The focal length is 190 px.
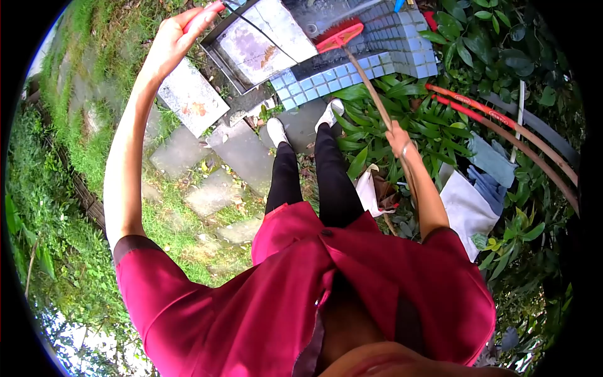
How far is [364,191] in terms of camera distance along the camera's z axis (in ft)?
3.126

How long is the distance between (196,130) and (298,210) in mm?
1006

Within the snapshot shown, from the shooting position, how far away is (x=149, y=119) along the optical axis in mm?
1052

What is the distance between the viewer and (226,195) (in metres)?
1.442

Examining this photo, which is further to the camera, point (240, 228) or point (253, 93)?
point (240, 228)

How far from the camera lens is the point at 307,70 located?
2.765 feet

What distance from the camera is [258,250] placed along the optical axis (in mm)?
491

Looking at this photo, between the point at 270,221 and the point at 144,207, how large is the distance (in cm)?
182.2

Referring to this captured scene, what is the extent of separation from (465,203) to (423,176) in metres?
0.371

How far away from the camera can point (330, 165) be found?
713mm

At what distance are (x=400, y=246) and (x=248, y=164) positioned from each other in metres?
1.157

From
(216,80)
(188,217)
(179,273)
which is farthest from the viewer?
(188,217)

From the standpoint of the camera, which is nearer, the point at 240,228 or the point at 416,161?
the point at 416,161

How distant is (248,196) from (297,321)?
1.371 metres

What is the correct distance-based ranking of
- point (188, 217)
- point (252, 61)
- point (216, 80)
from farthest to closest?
point (188, 217), point (216, 80), point (252, 61)

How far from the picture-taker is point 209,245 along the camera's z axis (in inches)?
78.28

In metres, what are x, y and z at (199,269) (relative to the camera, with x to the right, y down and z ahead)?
(-1.402, 1.118, 2.228)

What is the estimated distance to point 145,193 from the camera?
151.7 centimetres

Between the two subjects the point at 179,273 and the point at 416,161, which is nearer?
the point at 179,273

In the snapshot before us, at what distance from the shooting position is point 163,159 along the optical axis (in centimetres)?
125.0

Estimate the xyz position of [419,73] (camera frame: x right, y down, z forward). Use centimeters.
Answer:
(39.4, -38.0, 46.0)

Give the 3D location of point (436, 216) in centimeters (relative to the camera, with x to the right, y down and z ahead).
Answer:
(28.7, 5.8, 32.9)

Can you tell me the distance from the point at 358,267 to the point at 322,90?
27.71 inches
